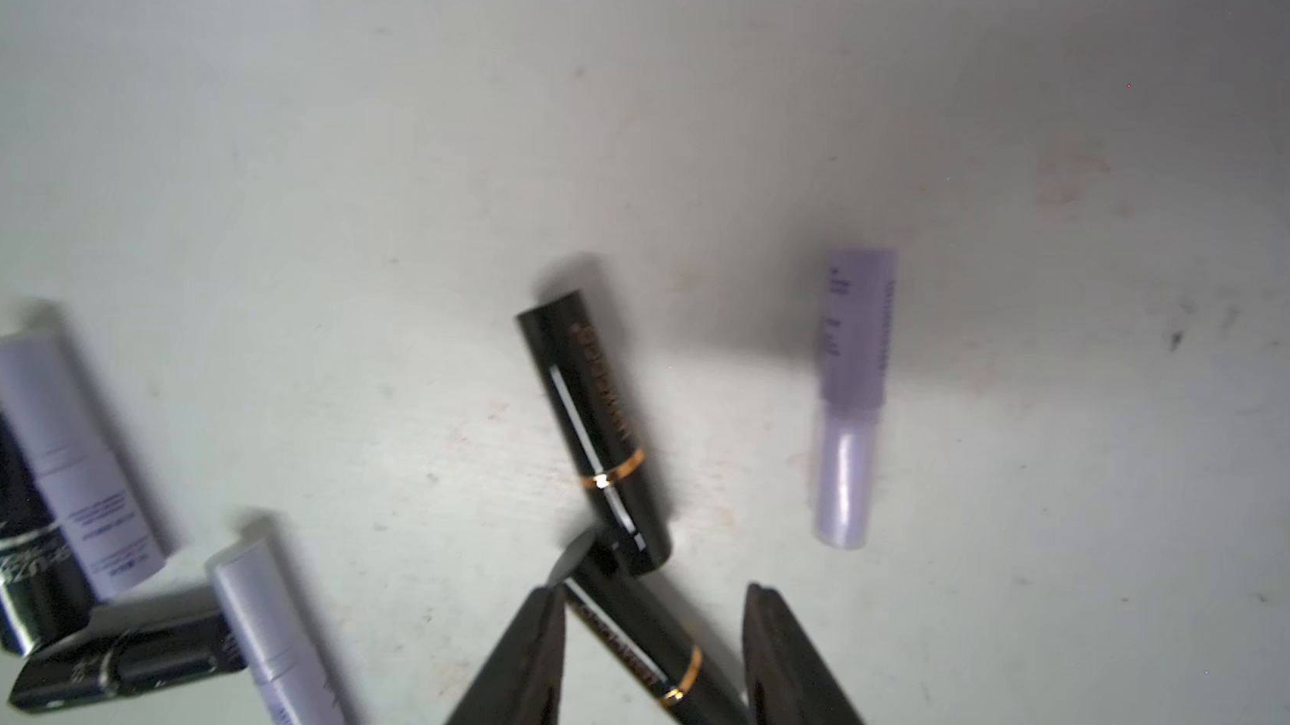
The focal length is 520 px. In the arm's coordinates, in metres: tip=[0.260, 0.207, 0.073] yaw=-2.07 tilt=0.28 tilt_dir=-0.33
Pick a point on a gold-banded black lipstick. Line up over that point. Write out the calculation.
Gold-banded black lipstick: at (653, 662)
Going straight down, the gripper lands at: (659, 451)
Offset right in the image ≈ -0.001 m
Offset up in the image ≈ -0.055 m
Image right, in the arm's axes = (cos(yaw), sin(yaw)) = (cos(-2.07), sin(-2.07)) = (-0.479, -0.878)
Image up, in the arm's axes = (-sin(yaw), cos(yaw)) = (0.878, -0.479)
Move = offset right · image right + offset up · image up = -0.001 · (-0.479, -0.878) + (-0.055) · (0.878, -0.479) = (-0.048, 0.027) m
New position = tip + move = (0.260, 0.207) + (-0.048, 0.027) = (0.212, 0.234) m
Distance to move = √((-0.048)² + 0.027²) = 0.055 m
Lined up before the move (within 0.02 m)? 0.055 ≥ 0.02, so no
